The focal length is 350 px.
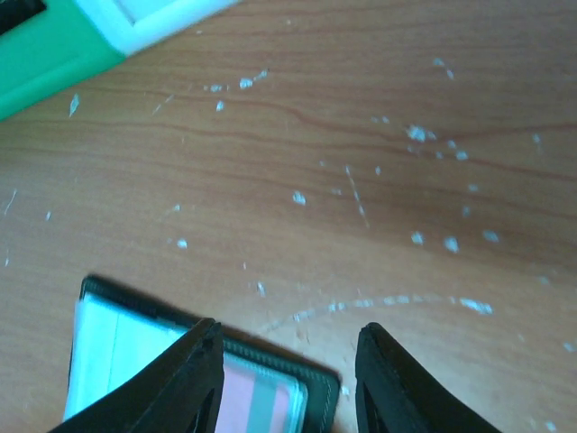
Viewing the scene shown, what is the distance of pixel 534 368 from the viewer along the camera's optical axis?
126 millimetres

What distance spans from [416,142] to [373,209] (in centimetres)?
3.1

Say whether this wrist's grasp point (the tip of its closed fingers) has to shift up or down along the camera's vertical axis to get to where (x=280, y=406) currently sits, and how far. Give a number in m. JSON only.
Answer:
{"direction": "down", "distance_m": 0.051}

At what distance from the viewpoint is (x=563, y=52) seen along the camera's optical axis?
0.118 m

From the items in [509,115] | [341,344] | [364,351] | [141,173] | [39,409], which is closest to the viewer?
[364,351]

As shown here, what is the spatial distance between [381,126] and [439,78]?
0.088 feet

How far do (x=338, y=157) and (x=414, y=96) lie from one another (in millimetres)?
37

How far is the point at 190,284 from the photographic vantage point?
18.1cm

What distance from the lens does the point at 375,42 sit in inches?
5.52

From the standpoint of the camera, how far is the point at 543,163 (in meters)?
0.122

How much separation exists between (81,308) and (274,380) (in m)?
0.115

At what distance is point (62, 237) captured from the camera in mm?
215

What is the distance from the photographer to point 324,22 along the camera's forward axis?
0.147 m

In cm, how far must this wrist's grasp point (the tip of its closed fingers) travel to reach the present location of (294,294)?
6.4

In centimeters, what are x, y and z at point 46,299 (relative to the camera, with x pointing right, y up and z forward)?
(-15.5, -5.5, 22.4)

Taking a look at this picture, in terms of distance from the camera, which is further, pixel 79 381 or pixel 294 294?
pixel 79 381

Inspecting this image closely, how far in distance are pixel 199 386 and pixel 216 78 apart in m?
0.139

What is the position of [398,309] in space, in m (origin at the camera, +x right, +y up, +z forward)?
(0.045, -0.039, 0.143)

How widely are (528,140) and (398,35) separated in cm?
6.2

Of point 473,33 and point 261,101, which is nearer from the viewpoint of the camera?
point 473,33

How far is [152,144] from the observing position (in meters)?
0.185

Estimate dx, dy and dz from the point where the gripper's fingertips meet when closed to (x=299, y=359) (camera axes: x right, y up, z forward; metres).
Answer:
(0.004, -0.033, 0.064)

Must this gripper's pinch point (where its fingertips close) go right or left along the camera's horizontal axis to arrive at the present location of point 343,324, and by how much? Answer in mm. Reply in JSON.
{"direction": "right", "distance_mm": 23}

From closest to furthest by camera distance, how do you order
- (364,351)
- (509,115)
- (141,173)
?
(364,351) < (509,115) < (141,173)

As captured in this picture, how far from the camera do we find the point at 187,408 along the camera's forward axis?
0.220 ft

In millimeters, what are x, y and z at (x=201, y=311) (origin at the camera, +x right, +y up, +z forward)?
(-44, -49, 178)

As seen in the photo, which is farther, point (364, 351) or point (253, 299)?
point (253, 299)
